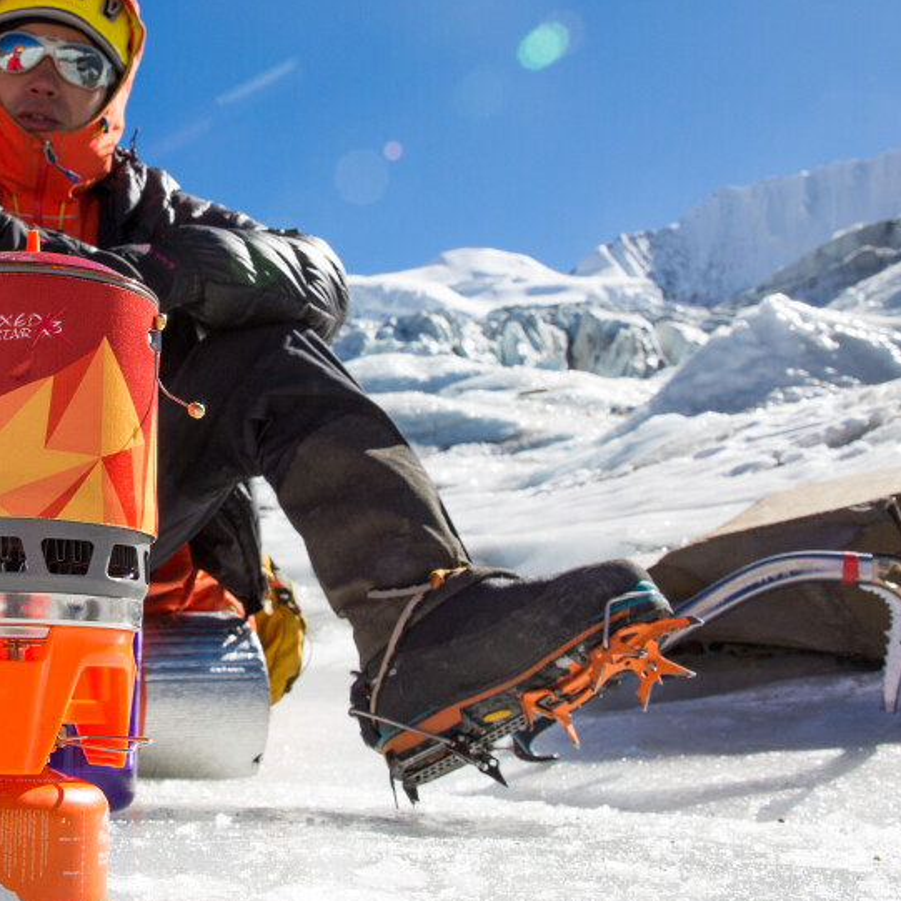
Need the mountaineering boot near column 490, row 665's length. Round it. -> about 0.3 m
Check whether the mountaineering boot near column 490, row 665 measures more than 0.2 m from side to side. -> no
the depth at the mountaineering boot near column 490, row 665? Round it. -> about 1.1 m
